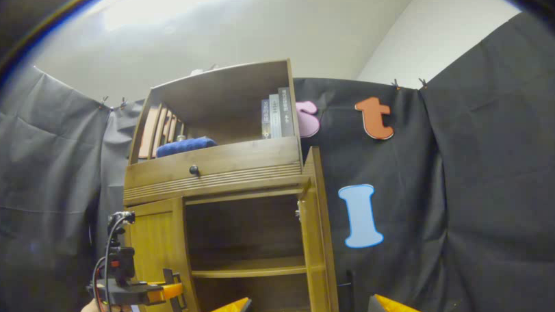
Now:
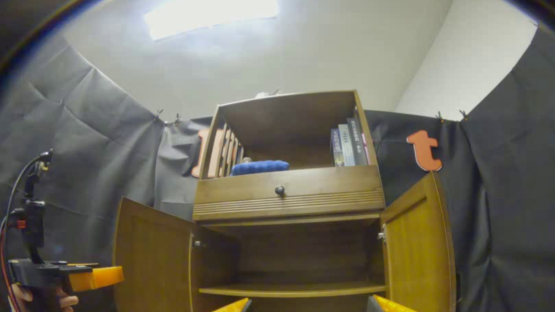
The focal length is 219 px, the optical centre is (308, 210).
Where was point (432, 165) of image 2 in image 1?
[383, 132]
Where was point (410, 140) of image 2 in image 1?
[358, 107]
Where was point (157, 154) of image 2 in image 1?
[102, 141]
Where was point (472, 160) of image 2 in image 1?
[429, 129]
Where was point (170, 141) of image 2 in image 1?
[116, 125]
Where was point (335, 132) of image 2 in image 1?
[265, 103]
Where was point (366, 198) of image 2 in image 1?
[282, 172]
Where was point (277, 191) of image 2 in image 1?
[192, 170]
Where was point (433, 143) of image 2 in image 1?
[385, 110]
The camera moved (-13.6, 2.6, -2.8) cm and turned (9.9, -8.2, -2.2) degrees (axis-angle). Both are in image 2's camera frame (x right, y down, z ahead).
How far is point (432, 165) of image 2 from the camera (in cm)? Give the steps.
In image 1: (383, 132)
Lens distortion: too large to triangulate
Depth ≈ 100.1 cm
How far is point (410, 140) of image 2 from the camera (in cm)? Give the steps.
In image 1: (358, 107)
Lens distortion: too large to triangulate
Depth ≈ 105.5 cm
